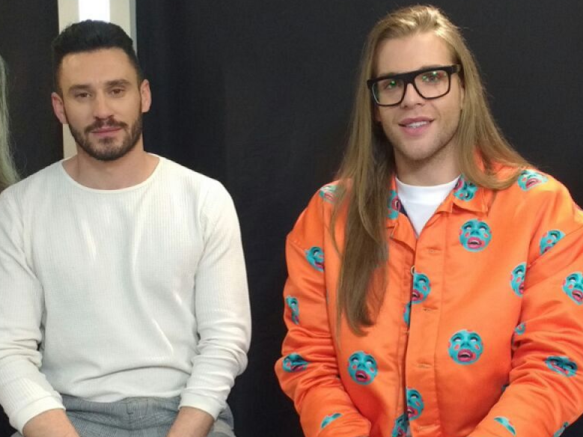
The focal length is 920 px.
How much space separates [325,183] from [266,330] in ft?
1.54

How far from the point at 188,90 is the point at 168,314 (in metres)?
0.75

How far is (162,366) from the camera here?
223 cm

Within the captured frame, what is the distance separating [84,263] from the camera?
223cm

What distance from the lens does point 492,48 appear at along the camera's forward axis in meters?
2.57

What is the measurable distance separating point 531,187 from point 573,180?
62cm

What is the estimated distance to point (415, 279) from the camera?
2015 mm

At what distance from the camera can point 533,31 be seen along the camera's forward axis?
8.35 ft

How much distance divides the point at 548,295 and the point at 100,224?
1073mm

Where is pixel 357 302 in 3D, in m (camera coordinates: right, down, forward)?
(0.15, 0.19, 2.04)

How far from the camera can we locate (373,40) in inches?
85.0

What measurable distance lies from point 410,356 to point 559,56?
1.06 meters

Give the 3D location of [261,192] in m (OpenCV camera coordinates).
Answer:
(-0.09, -0.08, 2.71)

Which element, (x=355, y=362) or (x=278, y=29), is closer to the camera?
(x=355, y=362)

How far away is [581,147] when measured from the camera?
2.57m

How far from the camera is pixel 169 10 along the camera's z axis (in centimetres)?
268

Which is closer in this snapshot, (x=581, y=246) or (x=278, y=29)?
(x=581, y=246)

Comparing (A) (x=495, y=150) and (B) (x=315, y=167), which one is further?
(B) (x=315, y=167)

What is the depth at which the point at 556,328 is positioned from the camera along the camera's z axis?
1.92 meters

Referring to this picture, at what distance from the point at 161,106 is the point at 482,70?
36.8 inches

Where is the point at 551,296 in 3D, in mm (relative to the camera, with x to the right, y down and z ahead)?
(556, 167, 1929)
